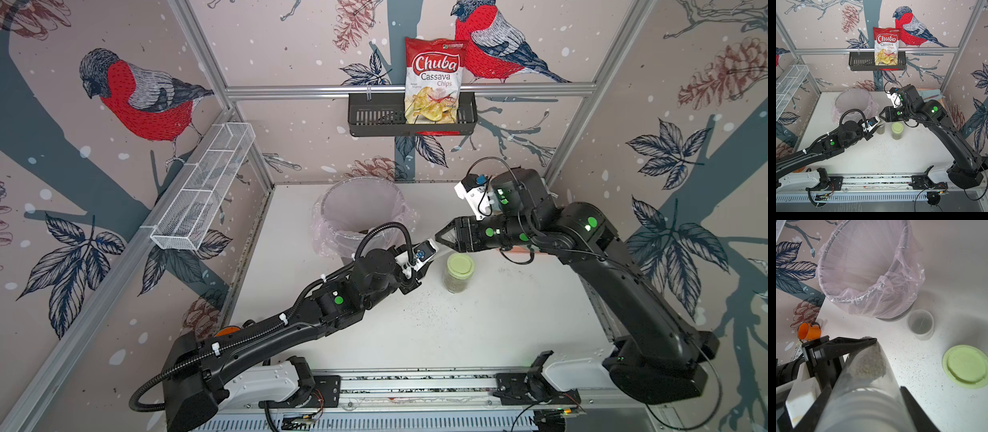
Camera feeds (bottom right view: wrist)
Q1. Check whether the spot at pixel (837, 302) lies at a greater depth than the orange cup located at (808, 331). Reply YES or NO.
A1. NO.

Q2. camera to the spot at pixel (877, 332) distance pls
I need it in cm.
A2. 50.5 centimetres.

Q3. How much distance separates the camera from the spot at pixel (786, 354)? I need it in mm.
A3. 654 millimetres.

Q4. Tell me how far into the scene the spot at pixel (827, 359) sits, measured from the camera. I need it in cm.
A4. 15.2 centimetres.

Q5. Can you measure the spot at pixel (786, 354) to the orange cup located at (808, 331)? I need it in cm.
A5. 27.3 centimetres.

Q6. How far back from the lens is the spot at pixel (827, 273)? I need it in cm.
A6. 31.1 centimetres.

